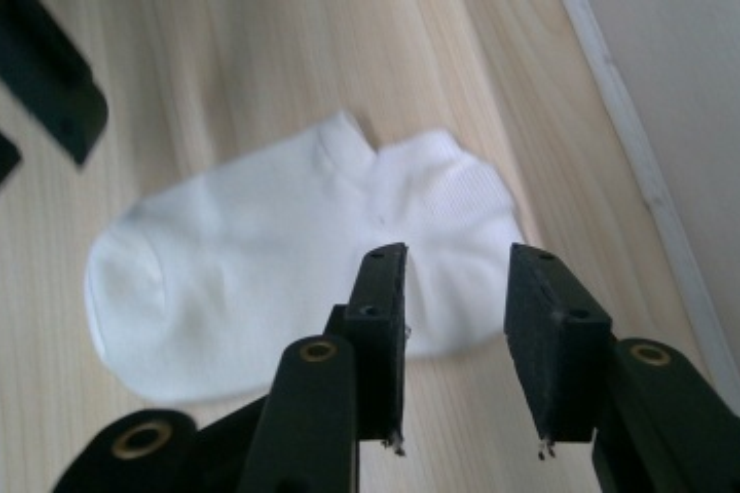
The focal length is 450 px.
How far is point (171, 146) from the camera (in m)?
0.173
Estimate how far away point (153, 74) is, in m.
0.180
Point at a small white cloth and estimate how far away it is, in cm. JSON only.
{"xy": [223, 261], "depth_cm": 16.1}
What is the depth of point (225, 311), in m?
0.157
